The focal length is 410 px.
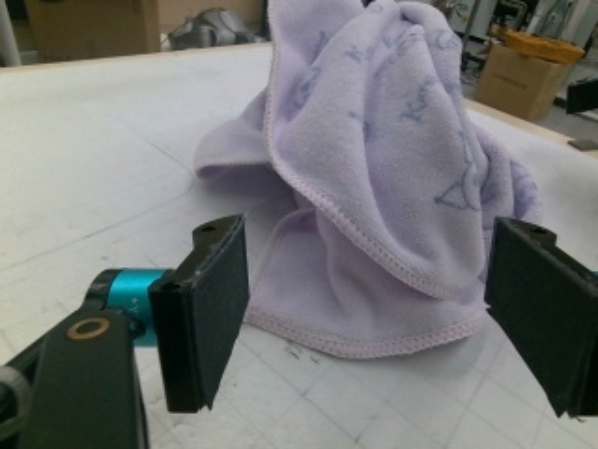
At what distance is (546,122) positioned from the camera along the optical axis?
98.27 inches

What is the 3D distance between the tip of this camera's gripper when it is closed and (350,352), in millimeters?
65

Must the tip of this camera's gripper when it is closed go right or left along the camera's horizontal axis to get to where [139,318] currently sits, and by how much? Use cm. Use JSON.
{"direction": "left", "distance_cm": 4.8}

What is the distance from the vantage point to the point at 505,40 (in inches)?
95.38

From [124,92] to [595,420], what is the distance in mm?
375

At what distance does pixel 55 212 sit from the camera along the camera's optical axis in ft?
0.69

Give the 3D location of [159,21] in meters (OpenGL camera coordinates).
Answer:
(-0.725, 1.063, -2.172)

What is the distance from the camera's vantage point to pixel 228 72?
1.401 ft

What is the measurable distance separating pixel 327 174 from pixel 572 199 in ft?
0.81

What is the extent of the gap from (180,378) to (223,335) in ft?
0.05

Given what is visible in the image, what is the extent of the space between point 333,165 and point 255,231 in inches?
3.04

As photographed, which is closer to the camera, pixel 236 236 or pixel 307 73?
pixel 236 236

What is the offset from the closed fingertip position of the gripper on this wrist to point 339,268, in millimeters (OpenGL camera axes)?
(0, -12, -68)

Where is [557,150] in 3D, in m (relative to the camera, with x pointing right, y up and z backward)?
(0.257, 0.074, -0.383)

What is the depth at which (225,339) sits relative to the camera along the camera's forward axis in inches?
3.41

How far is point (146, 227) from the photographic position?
0.690ft

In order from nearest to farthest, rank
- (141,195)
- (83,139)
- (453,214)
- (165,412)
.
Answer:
(165,412)
(453,214)
(141,195)
(83,139)

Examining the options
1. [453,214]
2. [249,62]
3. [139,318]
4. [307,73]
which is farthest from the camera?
[249,62]

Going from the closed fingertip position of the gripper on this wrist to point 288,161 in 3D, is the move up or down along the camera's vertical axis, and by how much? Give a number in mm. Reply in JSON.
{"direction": "up", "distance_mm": 32}

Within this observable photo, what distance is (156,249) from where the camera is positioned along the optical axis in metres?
0.20

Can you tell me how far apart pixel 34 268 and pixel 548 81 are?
9.285 feet

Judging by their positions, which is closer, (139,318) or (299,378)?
(139,318)

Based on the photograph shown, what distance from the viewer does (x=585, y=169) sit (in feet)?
1.16

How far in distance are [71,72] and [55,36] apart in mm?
2078

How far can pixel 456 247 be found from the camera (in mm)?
158

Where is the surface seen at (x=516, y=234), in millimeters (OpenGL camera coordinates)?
(50, -2, -89)

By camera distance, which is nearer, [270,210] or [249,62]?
[270,210]
